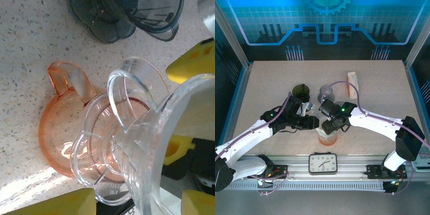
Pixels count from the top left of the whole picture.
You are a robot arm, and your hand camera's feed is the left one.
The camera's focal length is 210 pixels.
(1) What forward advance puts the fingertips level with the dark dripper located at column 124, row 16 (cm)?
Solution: 13.6 centimetres more.
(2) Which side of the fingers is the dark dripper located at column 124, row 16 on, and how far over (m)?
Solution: 0.013 metres left, more or less.
